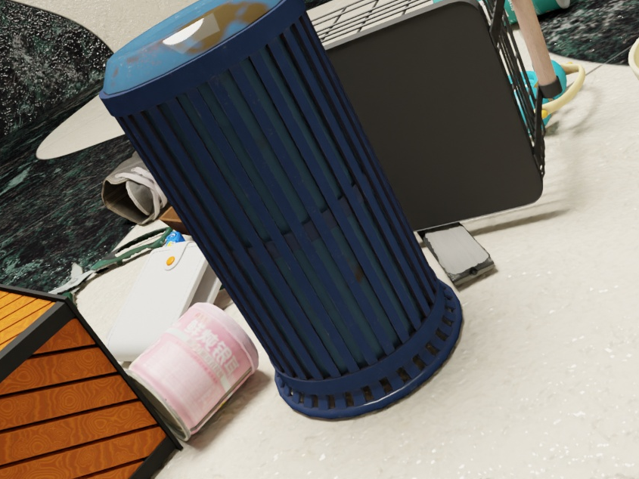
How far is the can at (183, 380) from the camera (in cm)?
49.7
